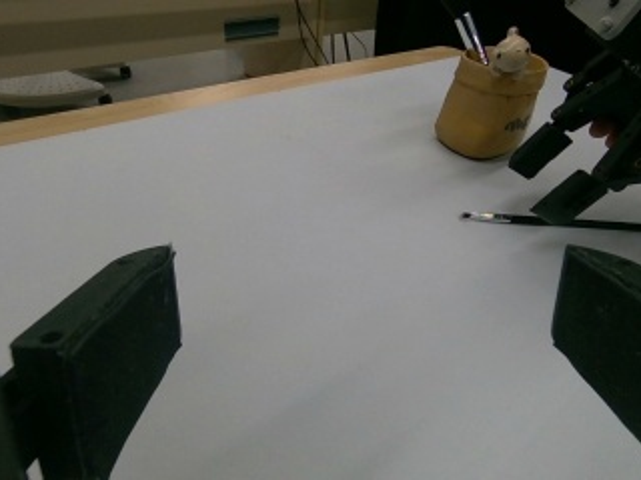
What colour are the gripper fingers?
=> Black
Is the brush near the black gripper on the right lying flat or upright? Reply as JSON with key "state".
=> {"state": "lying flat"}
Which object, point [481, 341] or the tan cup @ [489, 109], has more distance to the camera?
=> tan cup @ [489, 109]
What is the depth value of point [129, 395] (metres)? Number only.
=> 0.073
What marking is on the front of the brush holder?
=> Dark lettering
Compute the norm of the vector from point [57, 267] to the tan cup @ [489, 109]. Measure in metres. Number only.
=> 0.337
